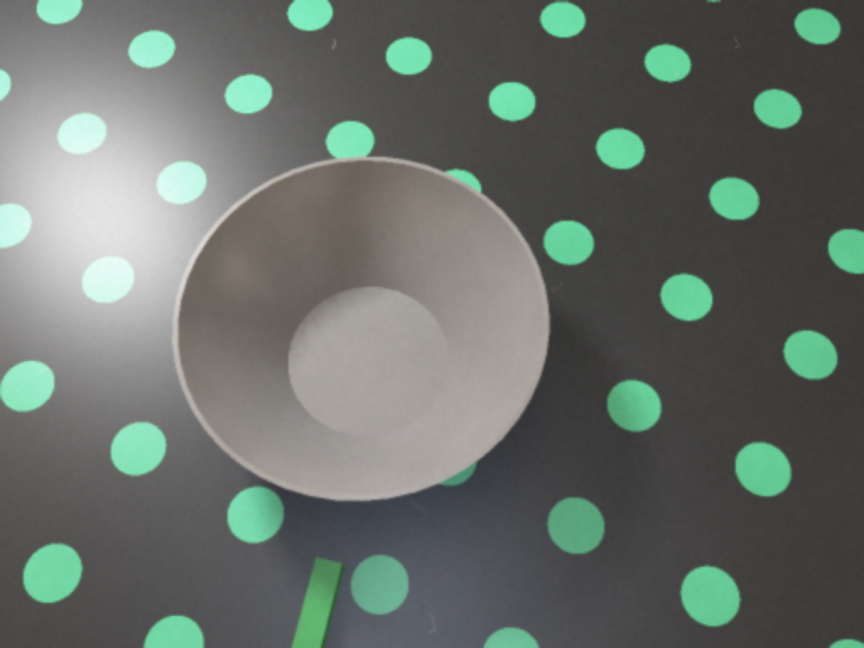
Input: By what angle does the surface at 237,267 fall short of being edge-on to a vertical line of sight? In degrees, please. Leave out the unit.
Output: 37
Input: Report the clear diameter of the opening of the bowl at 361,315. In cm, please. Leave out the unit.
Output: 12.8
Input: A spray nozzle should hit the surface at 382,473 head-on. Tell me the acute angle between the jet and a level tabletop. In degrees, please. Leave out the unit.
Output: 38
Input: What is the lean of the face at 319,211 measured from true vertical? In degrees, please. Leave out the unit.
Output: 38
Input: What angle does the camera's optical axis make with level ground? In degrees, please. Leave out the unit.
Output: 66
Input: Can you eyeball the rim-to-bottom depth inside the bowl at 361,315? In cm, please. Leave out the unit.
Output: 4.2
